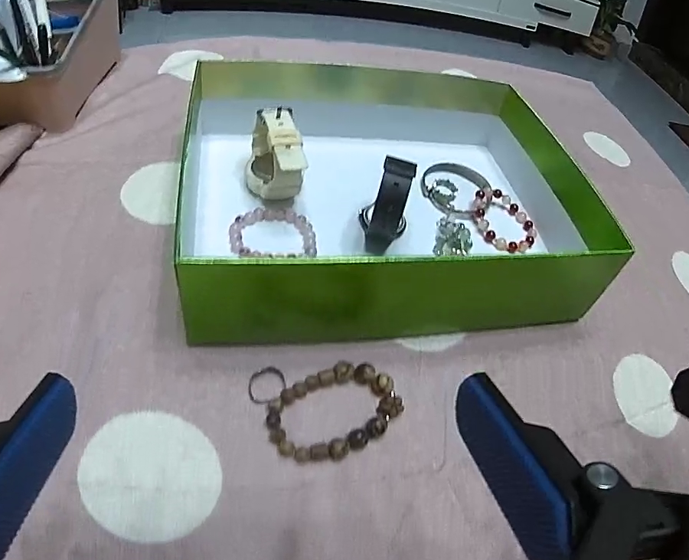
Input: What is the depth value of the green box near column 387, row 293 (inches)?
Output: roughly 9.5 in
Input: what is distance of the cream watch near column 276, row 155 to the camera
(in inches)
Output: roughly 11.3 in
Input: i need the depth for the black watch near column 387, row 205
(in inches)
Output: roughly 11.1 in
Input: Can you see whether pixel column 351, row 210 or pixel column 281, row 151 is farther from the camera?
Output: pixel column 351, row 210
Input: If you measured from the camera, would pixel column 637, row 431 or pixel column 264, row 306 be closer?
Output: pixel column 264, row 306
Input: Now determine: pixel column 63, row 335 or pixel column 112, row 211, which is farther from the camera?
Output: pixel column 112, row 211
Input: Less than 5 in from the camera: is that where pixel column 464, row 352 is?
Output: nope
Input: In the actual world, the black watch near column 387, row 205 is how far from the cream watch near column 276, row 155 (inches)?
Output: roughly 3.0 in
